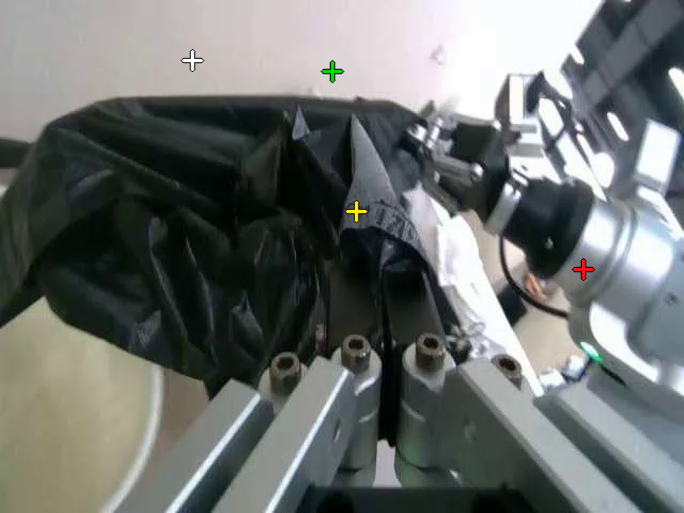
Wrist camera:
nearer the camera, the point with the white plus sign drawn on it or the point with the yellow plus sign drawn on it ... the point with the yellow plus sign drawn on it
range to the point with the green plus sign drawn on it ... 974 mm
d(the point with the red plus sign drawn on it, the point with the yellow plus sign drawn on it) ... 295 mm
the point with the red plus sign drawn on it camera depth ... 322 mm
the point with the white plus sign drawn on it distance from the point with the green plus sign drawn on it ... 422 mm
